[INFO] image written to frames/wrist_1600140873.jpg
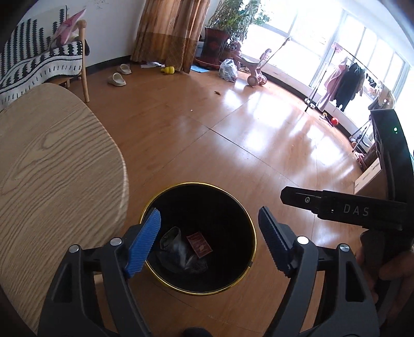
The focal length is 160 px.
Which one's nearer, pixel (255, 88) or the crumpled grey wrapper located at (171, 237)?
the crumpled grey wrapper located at (171, 237)

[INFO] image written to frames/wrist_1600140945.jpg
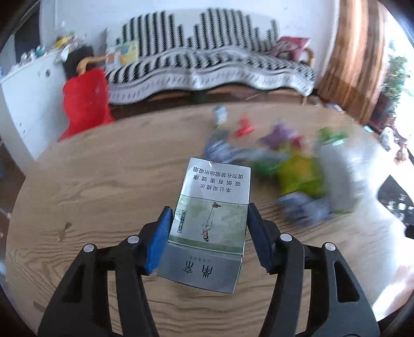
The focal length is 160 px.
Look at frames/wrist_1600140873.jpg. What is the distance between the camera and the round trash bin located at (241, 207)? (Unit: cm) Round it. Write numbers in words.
thirty-six centimetres

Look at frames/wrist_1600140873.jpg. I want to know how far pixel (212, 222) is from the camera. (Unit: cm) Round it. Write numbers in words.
forty-six centimetres

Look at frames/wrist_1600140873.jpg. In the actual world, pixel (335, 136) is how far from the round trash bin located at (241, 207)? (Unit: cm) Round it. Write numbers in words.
two hundred forty-two centimetres

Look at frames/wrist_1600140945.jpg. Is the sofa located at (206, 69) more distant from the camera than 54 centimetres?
yes

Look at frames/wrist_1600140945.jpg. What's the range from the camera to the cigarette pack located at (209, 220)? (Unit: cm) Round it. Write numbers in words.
eleven centimetres

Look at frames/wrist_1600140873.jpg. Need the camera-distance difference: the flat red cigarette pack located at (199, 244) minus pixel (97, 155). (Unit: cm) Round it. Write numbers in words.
thirty-four centimetres

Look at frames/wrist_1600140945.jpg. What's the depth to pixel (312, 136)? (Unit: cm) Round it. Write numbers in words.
thirty-one centimetres

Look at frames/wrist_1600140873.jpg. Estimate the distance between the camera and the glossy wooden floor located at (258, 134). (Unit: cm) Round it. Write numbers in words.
one hundred eight centimetres

